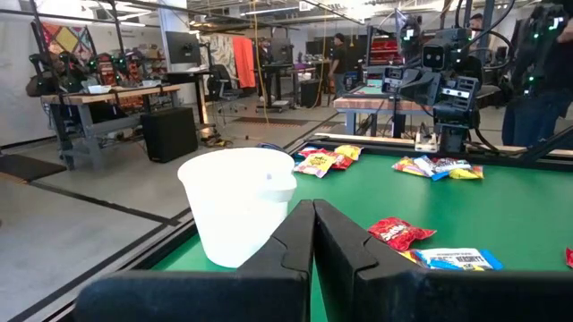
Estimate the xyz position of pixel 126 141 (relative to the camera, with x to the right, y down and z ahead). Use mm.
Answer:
(-2304, -315, 4106)

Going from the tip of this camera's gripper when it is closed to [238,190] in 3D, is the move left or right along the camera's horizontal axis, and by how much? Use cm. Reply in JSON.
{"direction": "left", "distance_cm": 6.2}

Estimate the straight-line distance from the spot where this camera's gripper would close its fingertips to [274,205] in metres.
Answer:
0.224

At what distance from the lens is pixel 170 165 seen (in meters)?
3.390

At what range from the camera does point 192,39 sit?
405.1 centimetres

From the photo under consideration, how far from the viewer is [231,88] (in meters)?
4.872

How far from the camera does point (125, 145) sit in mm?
4213

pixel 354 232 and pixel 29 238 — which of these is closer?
pixel 354 232

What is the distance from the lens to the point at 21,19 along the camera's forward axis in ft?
12.544

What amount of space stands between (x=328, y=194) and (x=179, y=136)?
3479 millimetres

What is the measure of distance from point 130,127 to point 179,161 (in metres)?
0.818

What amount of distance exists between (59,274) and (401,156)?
1.933 meters

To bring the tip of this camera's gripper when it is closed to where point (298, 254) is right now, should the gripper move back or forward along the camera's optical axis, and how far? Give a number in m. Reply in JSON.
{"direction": "back", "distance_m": 0.045}

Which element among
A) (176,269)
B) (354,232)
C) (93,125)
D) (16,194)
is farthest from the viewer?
(93,125)

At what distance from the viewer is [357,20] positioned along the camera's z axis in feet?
15.217

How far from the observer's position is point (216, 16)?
493.3 cm

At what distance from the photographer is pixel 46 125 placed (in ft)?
13.800

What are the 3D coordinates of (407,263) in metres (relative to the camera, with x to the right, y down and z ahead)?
(0.025, 0.021, 0.061)

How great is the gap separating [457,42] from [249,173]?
45.6 centimetres

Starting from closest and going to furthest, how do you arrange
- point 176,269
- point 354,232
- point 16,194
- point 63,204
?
point 354,232 → point 176,269 → point 63,204 → point 16,194

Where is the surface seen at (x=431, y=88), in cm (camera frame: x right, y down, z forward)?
(25.6, -13.6, 51.8)

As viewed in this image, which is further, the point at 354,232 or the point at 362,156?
the point at 362,156

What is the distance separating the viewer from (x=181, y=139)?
12.111 ft

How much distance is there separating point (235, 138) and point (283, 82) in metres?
1.677

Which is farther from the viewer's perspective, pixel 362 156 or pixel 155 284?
pixel 362 156

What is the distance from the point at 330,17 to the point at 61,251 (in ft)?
15.702

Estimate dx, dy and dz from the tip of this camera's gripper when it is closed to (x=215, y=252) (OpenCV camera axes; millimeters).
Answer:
(-98, 88, 238)
